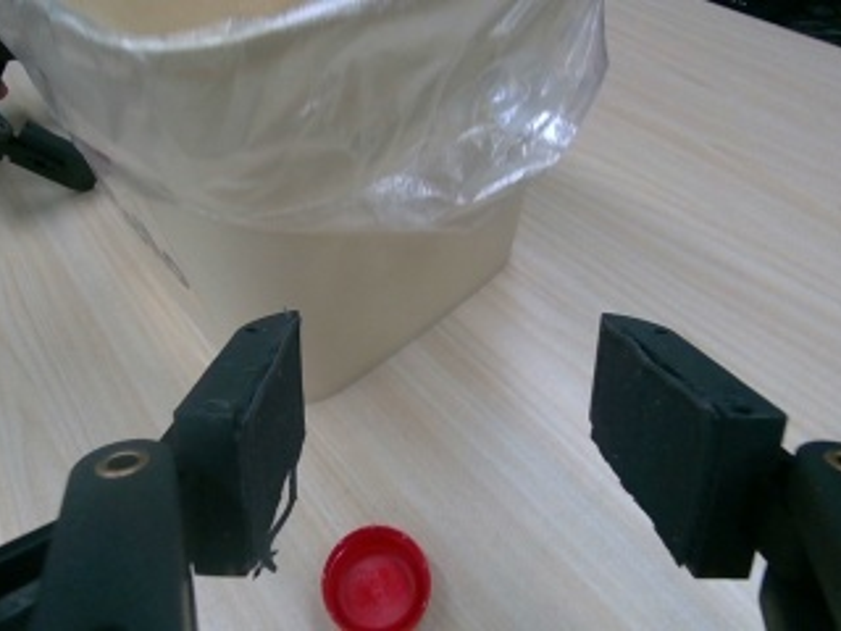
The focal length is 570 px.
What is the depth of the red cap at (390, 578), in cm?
17.4
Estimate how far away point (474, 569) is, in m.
0.18
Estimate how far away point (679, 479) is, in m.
0.08
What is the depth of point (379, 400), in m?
0.22
